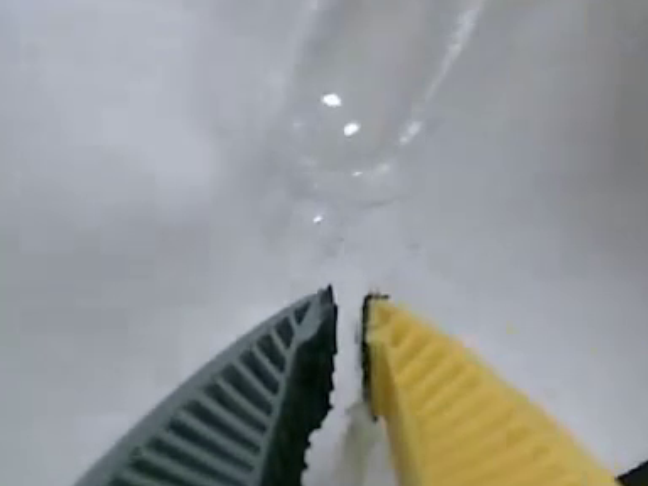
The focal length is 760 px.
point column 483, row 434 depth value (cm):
9.9
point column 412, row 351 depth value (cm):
11.8
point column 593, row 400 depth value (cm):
19.4
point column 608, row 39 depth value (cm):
16.5
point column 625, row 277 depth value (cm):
18.1
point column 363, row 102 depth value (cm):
17.9
